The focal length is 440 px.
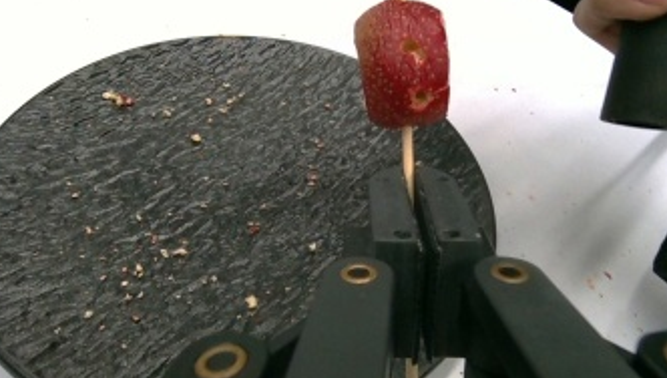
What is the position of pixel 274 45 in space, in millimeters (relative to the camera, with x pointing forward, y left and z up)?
(257, 34, 84)

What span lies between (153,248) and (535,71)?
0.304 m

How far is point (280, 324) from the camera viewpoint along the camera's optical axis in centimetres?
15.7

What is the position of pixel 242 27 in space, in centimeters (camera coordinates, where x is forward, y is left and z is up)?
(30.4, 6.3, 11.2)

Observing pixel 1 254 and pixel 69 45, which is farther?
pixel 69 45

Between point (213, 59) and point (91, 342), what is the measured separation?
15.9 cm

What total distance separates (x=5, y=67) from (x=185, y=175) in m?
0.130

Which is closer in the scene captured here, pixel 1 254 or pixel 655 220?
pixel 1 254

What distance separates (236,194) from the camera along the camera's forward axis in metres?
0.196

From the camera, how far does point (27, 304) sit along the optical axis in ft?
0.465

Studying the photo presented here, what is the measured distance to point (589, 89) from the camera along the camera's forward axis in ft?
1.083

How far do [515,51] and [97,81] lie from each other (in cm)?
30.5

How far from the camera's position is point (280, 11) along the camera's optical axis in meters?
0.328

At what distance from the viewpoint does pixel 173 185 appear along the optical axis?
0.633 ft

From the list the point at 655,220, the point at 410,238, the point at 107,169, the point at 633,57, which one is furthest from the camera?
the point at 655,220

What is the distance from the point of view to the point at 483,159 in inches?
9.94

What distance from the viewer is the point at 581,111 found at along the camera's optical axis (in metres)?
0.306

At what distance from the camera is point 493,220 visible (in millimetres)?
191

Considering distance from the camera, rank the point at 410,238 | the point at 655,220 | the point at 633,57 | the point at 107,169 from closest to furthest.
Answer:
1. the point at 410,238
2. the point at 633,57
3. the point at 107,169
4. the point at 655,220

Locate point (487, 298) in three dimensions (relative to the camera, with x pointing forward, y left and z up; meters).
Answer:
(0.065, -0.023, -0.017)

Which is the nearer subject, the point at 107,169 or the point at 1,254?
the point at 1,254

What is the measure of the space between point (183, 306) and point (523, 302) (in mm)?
126
